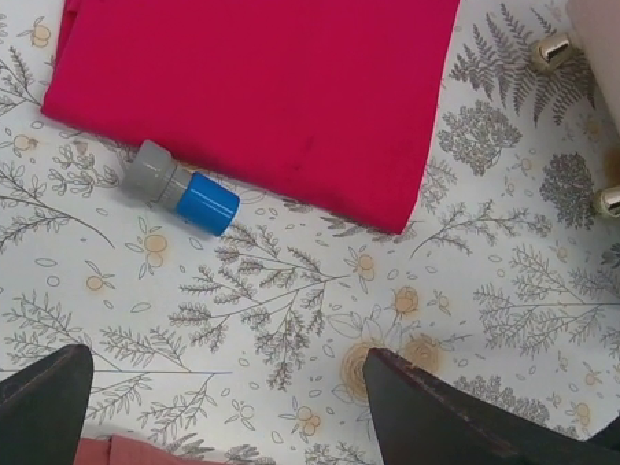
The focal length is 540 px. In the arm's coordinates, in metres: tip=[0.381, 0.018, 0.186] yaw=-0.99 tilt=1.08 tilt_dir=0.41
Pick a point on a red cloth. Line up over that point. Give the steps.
Red cloth: pixel (284, 76)
Where the gripper would land: (142, 376)
Gap right in the image: about 0.078 m
Gap up in the image: about 0.187 m
Image right, in the arm's axes = (cos(yaw), sin(yaw)) = (cos(-0.99), sin(-0.99)) = (0.549, -0.836)
Image up, in the arm's axes = (-sin(yaw), cos(yaw)) = (0.836, 0.549)
Move = gap right * image right + gap up * image up = 0.078 * (0.549, -0.836) + 0.187 * (0.836, 0.549) = (0.199, 0.037) m
New position = tip + move = (0.381, 0.018) + (0.199, 0.037) = (0.580, 0.055) m
Length of the move = sqrt(0.199^2 + 0.037^2) = 0.202 m
Already lined up (within 0.02 m)? 0.202 >= 0.02, so no
